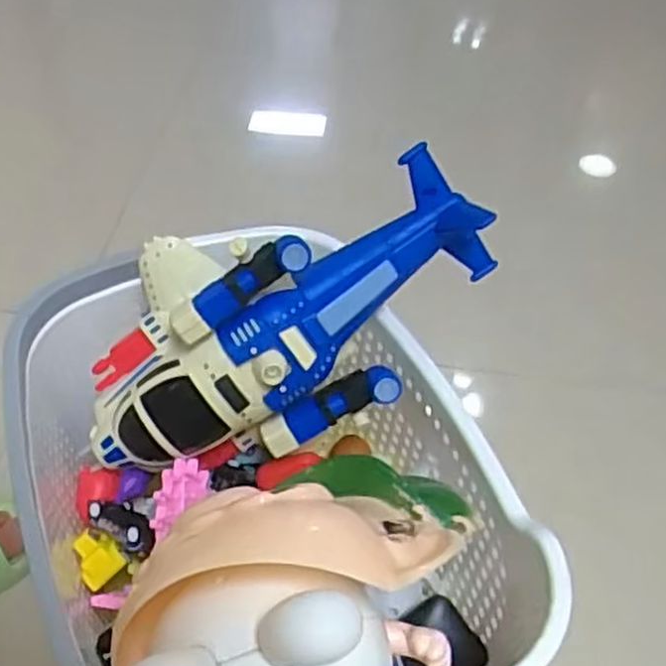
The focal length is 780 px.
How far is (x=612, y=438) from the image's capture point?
900 mm

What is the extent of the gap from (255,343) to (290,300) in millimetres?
34

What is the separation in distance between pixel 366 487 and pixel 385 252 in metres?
0.174

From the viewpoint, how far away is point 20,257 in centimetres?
113.0

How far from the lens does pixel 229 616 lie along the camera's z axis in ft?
0.981

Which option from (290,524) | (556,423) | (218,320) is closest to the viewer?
(290,524)

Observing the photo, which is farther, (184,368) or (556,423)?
(556,423)

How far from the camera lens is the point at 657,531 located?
858mm

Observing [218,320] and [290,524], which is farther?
[218,320]

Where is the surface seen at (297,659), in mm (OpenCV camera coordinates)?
(-13, 116, 271)

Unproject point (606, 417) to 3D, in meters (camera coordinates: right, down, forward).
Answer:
(0.307, 0.096, 0.905)

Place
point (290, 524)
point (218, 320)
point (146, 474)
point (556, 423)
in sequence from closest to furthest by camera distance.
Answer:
point (290, 524), point (218, 320), point (146, 474), point (556, 423)

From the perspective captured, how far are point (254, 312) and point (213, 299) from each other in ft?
0.085

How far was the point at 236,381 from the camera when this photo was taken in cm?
46.8

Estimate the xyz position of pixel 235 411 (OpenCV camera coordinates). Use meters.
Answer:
(-0.061, 0.049, 0.476)

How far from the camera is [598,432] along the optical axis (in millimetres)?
900

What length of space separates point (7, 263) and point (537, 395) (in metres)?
0.771

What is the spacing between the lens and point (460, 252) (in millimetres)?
512

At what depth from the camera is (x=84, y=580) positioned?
0.468 meters

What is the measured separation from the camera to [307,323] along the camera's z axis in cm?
47.5

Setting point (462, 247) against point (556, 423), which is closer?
point (462, 247)

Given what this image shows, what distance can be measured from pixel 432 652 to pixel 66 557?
0.244 meters

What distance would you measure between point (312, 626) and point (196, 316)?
231 millimetres
